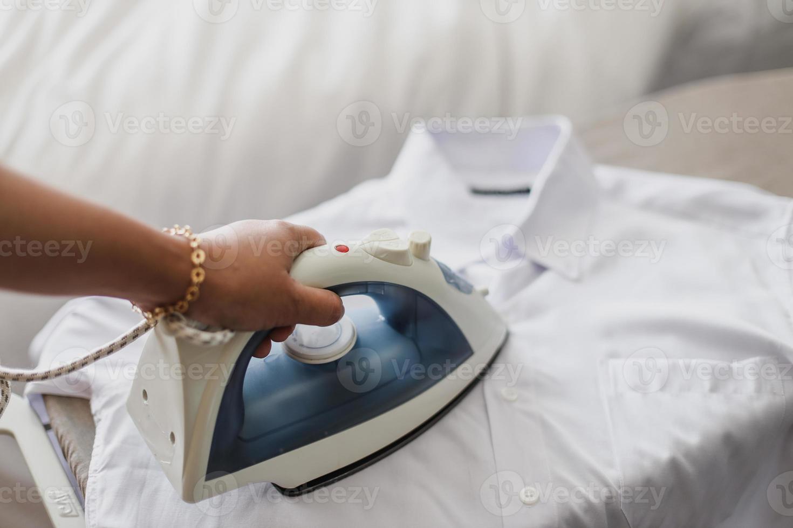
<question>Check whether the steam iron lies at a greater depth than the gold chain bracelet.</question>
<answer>yes</answer>
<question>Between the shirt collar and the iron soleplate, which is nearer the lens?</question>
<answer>the iron soleplate</answer>
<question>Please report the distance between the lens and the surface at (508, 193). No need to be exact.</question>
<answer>73 centimeters</answer>
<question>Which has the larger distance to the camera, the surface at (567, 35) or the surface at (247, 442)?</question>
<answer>the surface at (567, 35)</answer>
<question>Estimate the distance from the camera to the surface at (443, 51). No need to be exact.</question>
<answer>89 centimeters</answer>
